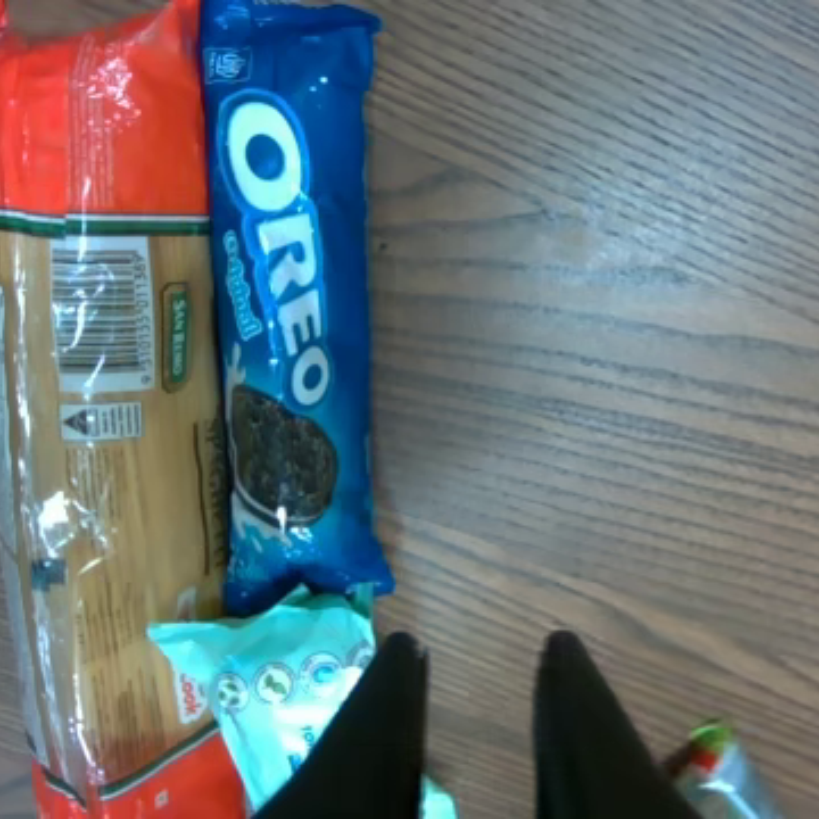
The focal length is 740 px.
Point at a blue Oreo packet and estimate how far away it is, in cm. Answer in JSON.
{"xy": [283, 53], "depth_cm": 20.3}
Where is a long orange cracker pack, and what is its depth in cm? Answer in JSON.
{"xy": [71, 112], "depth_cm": 19.3}
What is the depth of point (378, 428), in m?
0.266
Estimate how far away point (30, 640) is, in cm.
22.7
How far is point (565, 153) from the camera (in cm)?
24.3
